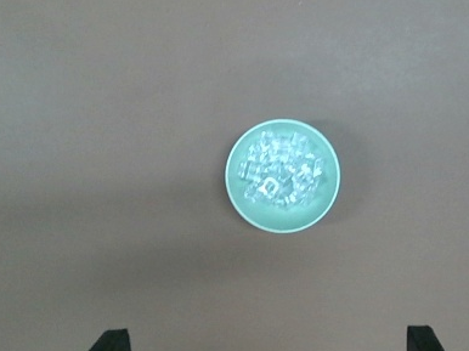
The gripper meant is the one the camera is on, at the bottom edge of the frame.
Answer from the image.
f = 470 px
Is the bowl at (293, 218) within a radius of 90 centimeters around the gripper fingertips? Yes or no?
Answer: Yes
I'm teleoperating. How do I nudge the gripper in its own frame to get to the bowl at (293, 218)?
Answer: Right 0.6 centimeters, then down 5.6 centimeters, then forward 42.3 centimeters
